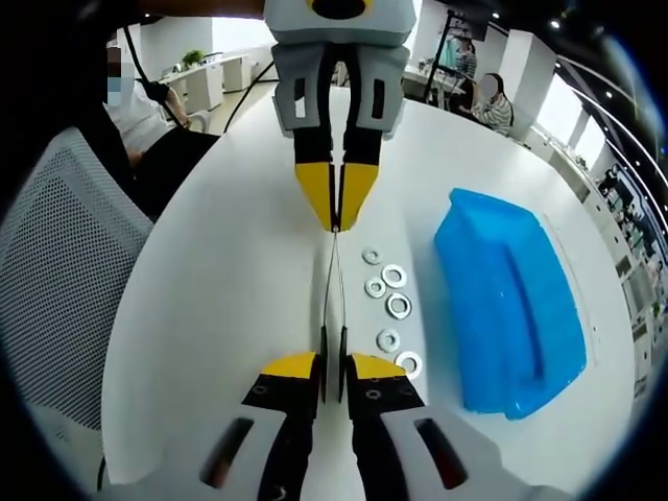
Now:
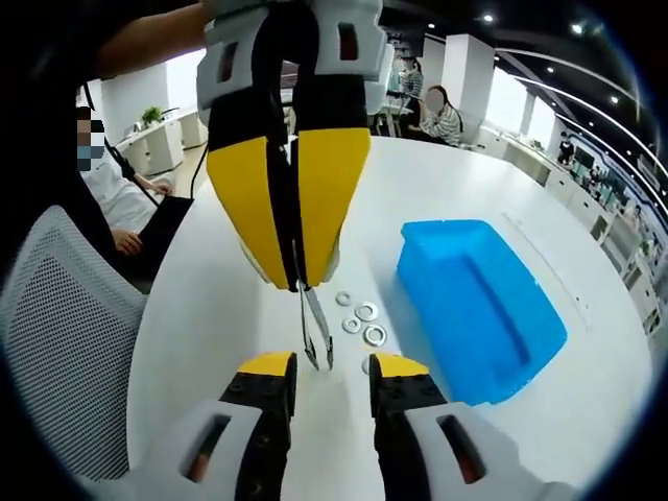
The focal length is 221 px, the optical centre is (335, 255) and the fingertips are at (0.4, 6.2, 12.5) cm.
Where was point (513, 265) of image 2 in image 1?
[551, 268]
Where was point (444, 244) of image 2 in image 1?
[488, 224]
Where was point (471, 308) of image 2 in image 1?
[502, 301]
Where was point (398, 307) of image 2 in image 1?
[428, 278]
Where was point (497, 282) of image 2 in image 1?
[532, 281]
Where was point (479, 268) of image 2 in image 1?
[516, 262]
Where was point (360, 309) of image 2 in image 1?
[388, 272]
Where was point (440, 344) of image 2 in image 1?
[465, 331]
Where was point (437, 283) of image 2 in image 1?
[475, 263]
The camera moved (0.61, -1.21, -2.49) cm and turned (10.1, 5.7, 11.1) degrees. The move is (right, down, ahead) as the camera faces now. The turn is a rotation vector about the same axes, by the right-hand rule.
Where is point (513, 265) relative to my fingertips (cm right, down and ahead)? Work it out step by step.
In image 1: (551, 268)
Lens distortion: too large to triangulate
Depth ~ 17.5 cm
Right of the camera ~ 18.5 cm
Down from the camera ~ 1.1 cm
Offset = (right, down, depth) - fingertips = (18.5, 1.1, 17.5) - (0.4, 6.2, 12.5) = (18.1, -5.1, 5.0) cm
Between the fingers? no
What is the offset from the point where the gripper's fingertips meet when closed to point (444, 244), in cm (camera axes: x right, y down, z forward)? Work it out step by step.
In image 1: (488, 224)
Lens distortion: too large to triangulate
Depth ~ 21.8 cm
Right of the camera ~ 11.8 cm
Down from the camera ~ -1.1 cm
Offset = (right, down, depth) - fingertips = (11.8, -1.1, 21.8) - (0.4, 6.2, 12.5) = (11.4, -7.3, 9.3) cm
Between the fingers? no
